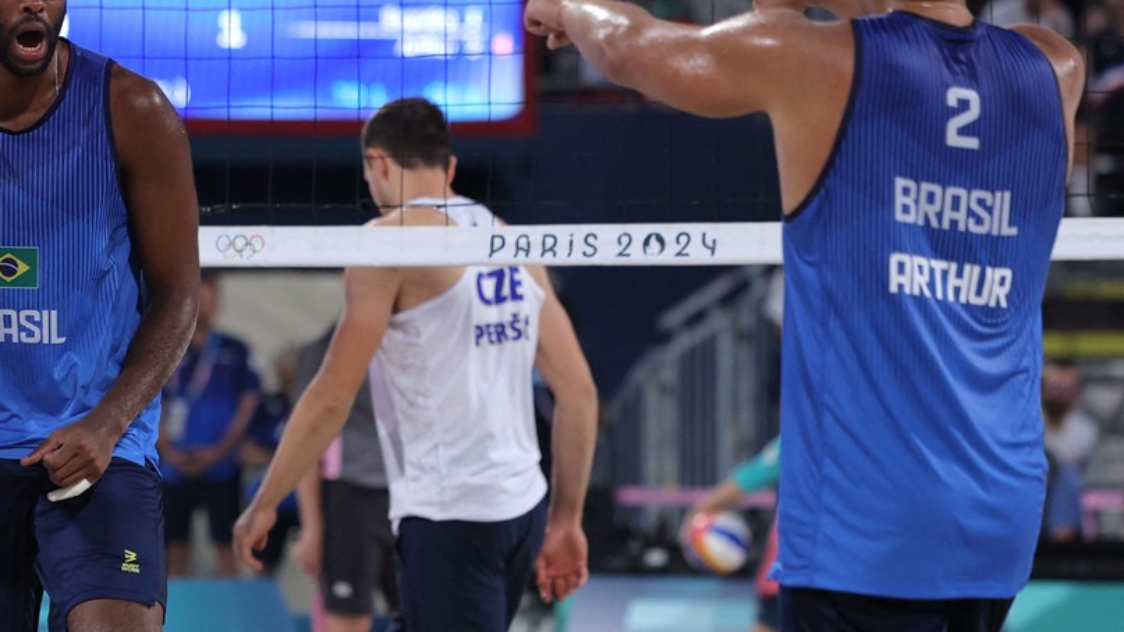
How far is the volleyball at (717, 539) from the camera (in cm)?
1725.0
